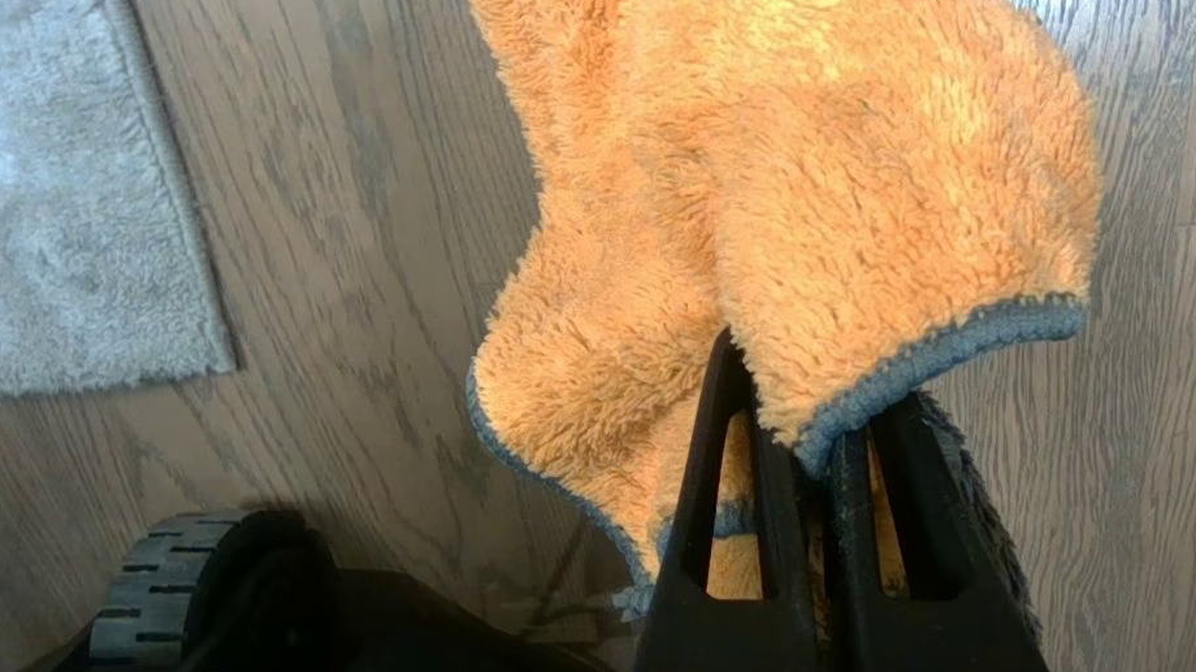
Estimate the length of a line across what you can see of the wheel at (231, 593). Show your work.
Actual size ~ 12.4 cm
Opposite edges: (107, 593), (330, 593)
Apparent size = 330 - 107 = 223 px
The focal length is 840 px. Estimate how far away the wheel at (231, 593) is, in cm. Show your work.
Distance = focal length * actual size / apparent size = 840 * 12.4 / 223 = 46.7 cm
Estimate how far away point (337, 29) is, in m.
0.42
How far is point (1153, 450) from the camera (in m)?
0.50
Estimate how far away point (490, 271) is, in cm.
46.8
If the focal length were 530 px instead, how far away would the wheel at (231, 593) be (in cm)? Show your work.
Distance = focal length * actual size / apparent size = 530 * 12.4 / 223 = 29.5 cm
